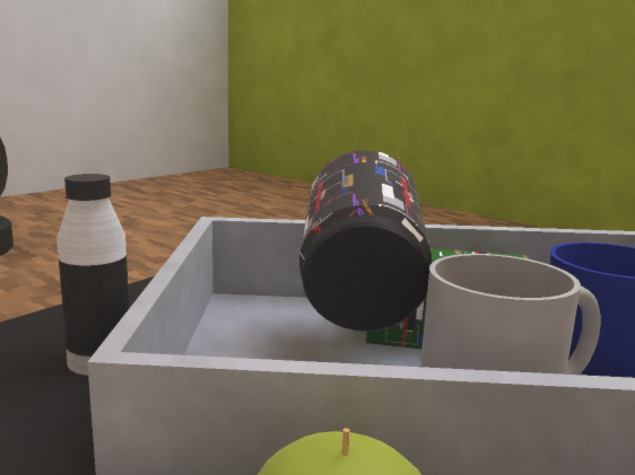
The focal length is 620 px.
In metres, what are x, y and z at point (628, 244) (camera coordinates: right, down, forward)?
(0.274, 0.006, 0.573)

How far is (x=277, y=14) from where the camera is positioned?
1176mm

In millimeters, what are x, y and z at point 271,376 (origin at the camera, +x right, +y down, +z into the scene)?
(-22, 66, 293)

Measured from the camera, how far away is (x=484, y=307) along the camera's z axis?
0.328 metres

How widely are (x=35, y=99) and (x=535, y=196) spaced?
0.798 m

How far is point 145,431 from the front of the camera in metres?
0.301

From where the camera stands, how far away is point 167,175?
122.8 cm

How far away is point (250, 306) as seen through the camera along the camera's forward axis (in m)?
0.561

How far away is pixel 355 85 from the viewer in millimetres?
1086

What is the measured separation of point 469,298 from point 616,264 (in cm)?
22.9

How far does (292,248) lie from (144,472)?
0.972ft

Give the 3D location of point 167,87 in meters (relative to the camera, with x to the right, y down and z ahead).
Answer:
(-0.290, -0.291, 1.191)

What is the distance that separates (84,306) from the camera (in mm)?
415

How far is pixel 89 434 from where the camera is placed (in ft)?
1.183

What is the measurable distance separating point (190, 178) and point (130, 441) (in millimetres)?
935

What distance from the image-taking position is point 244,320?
0.528 metres
